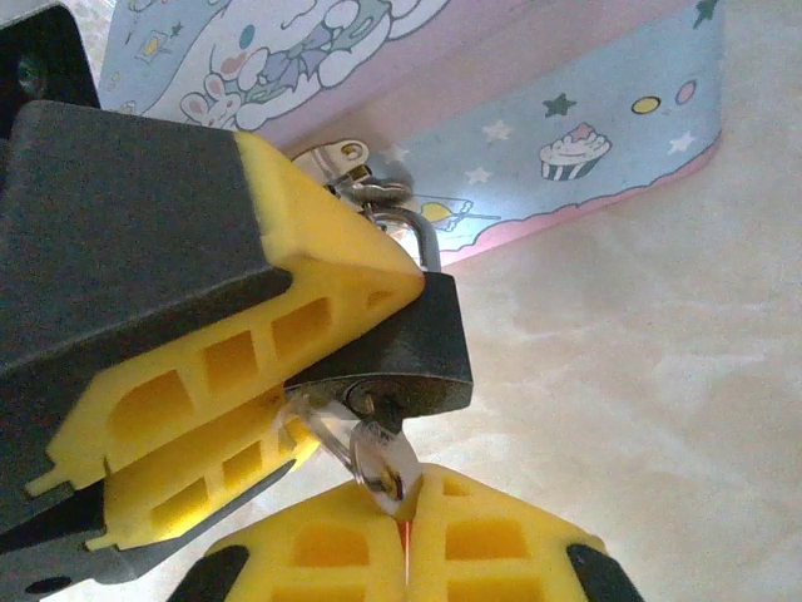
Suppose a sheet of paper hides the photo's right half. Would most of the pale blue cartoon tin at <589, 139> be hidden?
yes

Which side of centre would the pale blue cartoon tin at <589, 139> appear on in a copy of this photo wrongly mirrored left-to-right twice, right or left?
right

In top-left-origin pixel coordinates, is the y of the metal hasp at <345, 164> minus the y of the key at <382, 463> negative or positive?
negative

